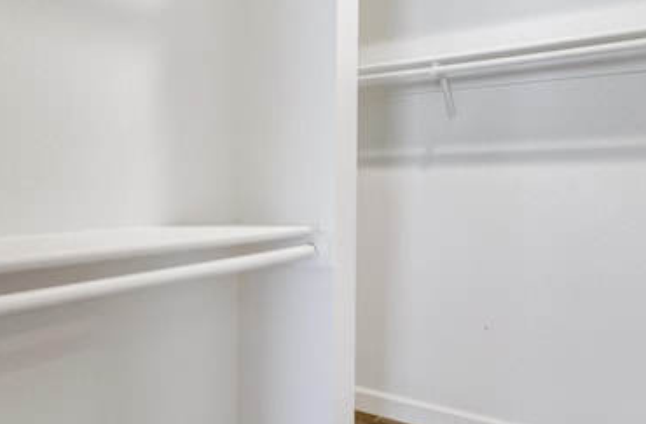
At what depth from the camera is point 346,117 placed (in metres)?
1.26

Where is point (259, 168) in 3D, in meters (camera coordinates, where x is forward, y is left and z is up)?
(1.33, 0.18, 0.12)

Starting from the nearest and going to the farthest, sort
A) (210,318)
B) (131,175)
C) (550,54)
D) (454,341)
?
(131,175) < (210,318) < (550,54) < (454,341)

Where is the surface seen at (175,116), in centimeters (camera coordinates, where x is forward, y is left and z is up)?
(121, 38, 24)

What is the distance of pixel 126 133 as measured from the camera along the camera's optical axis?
1090mm

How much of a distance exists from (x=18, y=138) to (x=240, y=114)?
60 centimetres

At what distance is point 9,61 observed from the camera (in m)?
0.86

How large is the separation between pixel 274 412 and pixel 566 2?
1.76m

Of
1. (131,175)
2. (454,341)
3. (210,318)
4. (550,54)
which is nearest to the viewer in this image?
(131,175)

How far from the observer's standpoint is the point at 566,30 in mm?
1883

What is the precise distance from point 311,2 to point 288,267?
0.69 m

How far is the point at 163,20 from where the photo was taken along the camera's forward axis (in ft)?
3.83

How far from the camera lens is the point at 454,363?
6.92ft

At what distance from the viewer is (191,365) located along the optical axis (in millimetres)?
1258

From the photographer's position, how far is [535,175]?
195 cm

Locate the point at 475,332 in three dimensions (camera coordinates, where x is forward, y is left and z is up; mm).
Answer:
(2067, -608, -483)

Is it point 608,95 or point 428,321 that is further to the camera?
point 428,321

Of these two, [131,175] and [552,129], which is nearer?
[131,175]

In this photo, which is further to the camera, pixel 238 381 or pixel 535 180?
pixel 535 180

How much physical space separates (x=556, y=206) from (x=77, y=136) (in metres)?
1.67

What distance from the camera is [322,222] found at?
1.24 m

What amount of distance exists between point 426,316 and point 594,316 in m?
0.61

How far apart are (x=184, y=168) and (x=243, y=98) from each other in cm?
28
